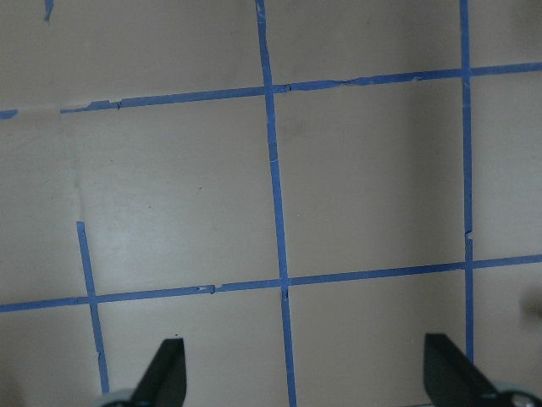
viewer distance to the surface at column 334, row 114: 0.48 metres
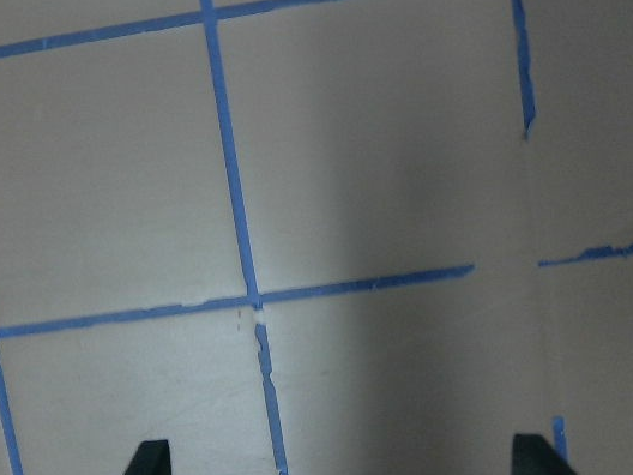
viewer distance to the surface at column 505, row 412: 0.48 metres
